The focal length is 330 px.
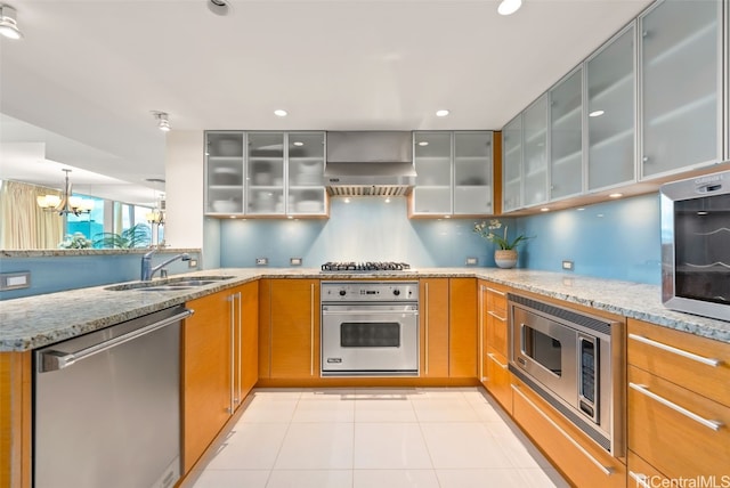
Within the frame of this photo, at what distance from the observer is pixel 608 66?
171 centimetres

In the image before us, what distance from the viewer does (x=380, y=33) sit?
5.44 ft

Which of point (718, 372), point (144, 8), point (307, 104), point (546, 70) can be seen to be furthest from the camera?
point (307, 104)

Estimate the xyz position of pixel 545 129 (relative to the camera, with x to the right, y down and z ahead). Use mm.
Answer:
(1258, -798, 2271)

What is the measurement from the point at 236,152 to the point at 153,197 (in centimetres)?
609

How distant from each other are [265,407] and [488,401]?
5.48ft

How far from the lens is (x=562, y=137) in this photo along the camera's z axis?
82.1 inches

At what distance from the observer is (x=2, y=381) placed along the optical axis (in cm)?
79

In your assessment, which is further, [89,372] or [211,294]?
[211,294]

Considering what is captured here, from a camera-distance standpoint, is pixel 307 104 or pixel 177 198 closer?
pixel 307 104

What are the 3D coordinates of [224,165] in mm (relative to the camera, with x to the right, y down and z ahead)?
(-1328, -736, 3076)

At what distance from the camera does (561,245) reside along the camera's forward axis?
8.68 ft

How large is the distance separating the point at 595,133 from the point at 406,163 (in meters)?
1.52

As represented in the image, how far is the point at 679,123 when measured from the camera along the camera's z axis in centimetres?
131

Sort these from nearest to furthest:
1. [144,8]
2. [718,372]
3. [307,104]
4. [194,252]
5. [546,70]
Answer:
1. [718,372]
2. [144,8]
3. [546,70]
4. [307,104]
5. [194,252]

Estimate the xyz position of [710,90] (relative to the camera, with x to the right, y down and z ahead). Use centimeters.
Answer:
(126, -56, 120)

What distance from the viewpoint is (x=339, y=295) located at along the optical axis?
267 cm

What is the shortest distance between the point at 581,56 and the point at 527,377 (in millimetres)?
1861

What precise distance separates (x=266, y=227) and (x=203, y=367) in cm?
188

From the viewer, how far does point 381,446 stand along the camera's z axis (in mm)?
1911

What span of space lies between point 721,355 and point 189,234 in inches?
133

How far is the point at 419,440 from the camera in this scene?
197 cm

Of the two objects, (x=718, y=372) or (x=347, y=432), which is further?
(x=347, y=432)
